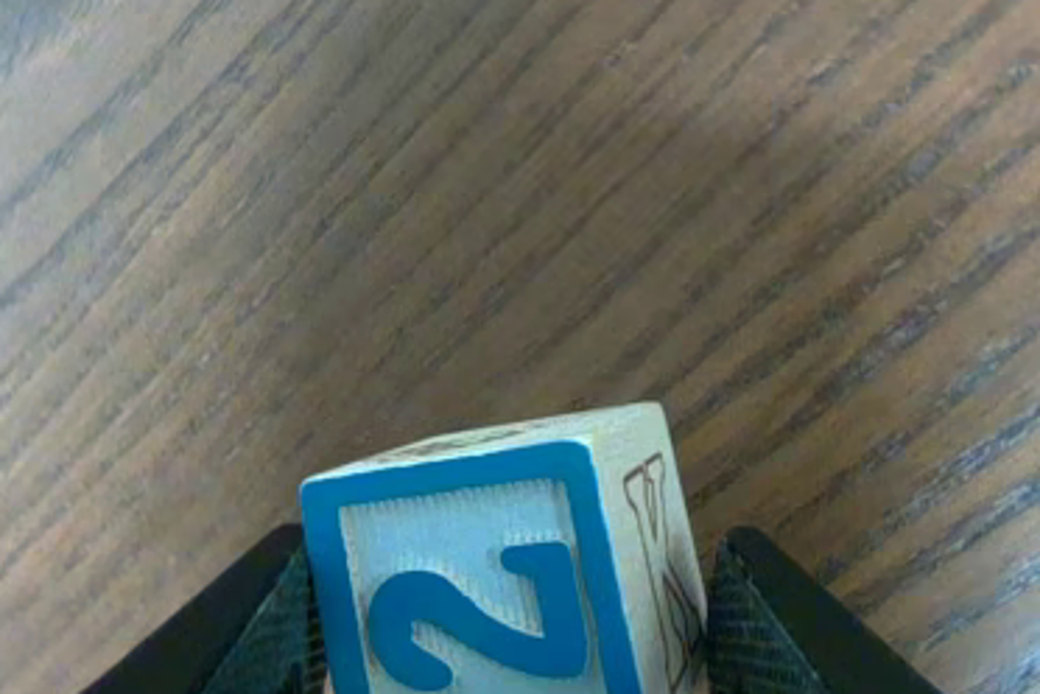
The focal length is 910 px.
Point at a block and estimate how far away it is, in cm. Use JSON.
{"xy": [499, 547], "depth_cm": 7.9}
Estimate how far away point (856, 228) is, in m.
0.097
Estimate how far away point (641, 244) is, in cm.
10.6
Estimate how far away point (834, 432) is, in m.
0.097
